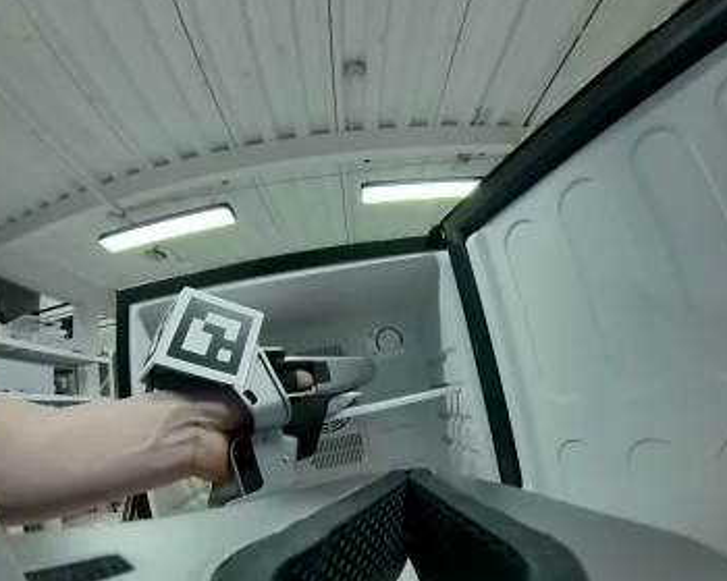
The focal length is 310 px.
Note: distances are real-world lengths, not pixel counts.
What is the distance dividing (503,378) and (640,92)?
0.755 feet

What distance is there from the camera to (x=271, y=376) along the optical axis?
0.229m

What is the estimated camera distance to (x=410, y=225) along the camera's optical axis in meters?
3.749

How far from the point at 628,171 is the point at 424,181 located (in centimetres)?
243.1

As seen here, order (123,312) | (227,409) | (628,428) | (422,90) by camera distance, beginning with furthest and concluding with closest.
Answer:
(422,90) → (123,312) → (227,409) → (628,428)

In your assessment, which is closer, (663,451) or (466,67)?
(663,451)

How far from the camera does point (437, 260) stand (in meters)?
0.358

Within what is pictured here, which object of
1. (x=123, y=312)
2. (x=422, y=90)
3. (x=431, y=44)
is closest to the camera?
(x=123, y=312)

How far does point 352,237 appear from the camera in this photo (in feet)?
12.567

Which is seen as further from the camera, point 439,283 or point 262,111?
point 262,111

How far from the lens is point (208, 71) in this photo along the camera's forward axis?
1607 millimetres

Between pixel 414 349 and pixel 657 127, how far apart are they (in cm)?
43.7

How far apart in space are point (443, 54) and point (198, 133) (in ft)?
5.464

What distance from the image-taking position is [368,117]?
2.157m

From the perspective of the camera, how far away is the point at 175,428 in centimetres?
19.1

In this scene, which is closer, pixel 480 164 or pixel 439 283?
pixel 439 283

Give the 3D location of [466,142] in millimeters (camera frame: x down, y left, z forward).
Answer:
(-1174, -768, 2293)

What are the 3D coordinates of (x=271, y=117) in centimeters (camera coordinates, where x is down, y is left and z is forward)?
(-116.7, 63.8, 202.9)

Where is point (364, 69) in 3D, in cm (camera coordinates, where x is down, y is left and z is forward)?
(-135.5, 2.7, 177.4)

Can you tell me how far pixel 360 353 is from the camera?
0.511 metres

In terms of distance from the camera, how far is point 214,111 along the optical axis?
1.889 m

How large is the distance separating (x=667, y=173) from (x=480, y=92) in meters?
2.382

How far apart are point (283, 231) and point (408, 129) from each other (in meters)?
1.744
